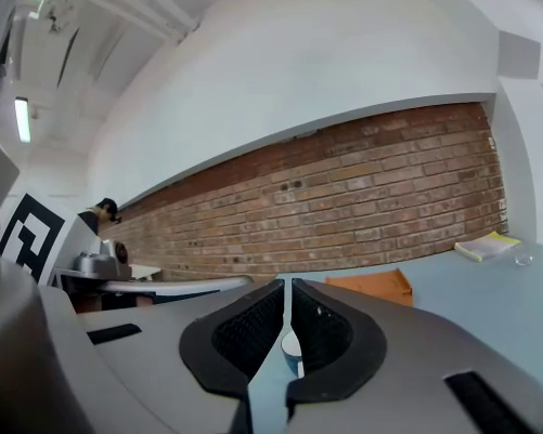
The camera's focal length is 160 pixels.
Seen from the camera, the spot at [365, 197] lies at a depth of 64 cm.
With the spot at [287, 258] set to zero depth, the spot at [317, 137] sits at -13 cm.
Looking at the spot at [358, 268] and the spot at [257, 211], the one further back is the spot at [257, 211].
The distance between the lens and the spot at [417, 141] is 51 cm.
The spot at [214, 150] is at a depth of 78 cm.
